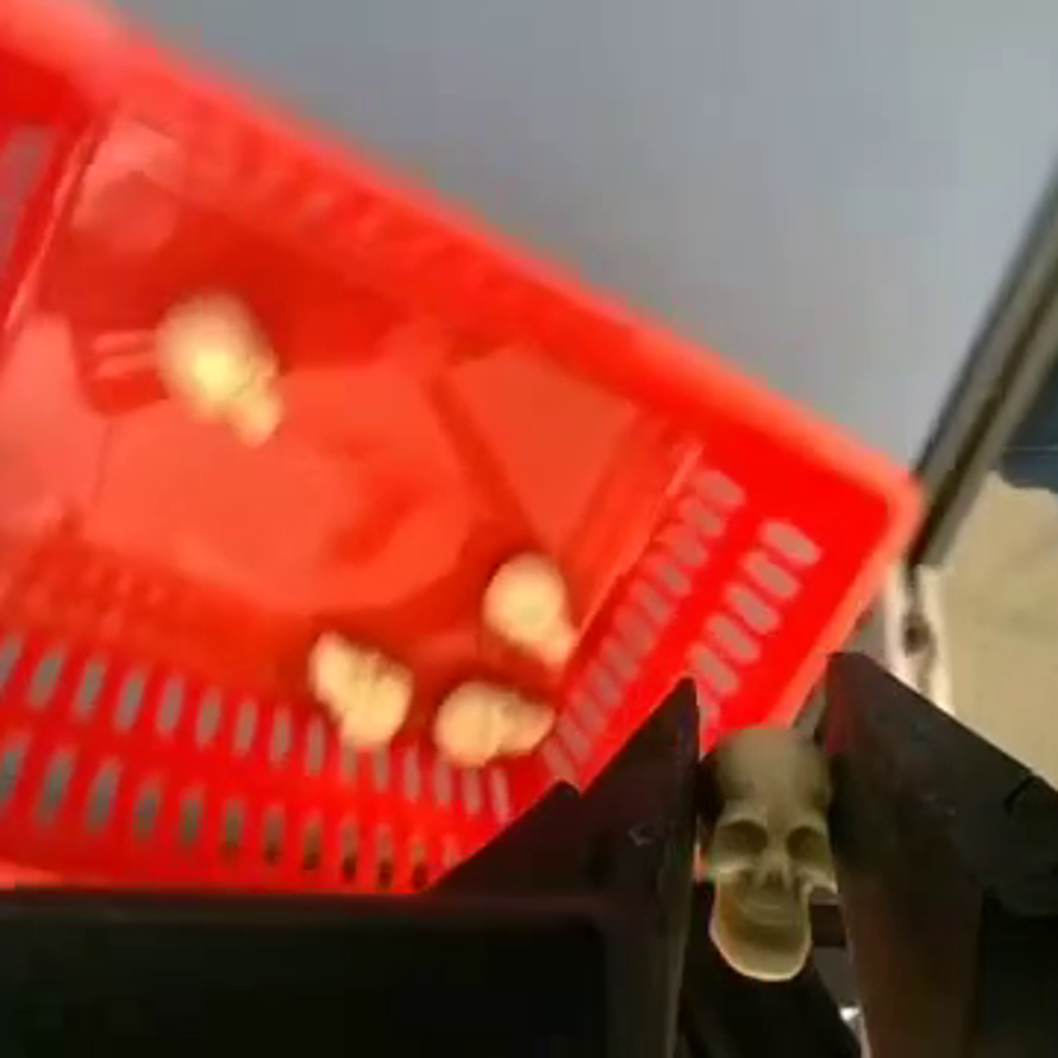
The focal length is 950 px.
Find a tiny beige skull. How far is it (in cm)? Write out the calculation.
Position in the image: (765, 862)
Opposite edges: (757, 731), (778, 980)
Size in the image = √((778 − 757)² + (980 − 731)²) = 250 px
Real size ≈ 2.3 cm
Distance = focal length × real size ÷ size in the image = 950 × 2.3 ÷ 250 = 8.7 cm
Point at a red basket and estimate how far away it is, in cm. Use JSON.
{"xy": [98, 721], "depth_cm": 17.0}
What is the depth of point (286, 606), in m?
0.194
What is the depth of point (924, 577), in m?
0.250
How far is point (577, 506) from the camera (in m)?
0.205
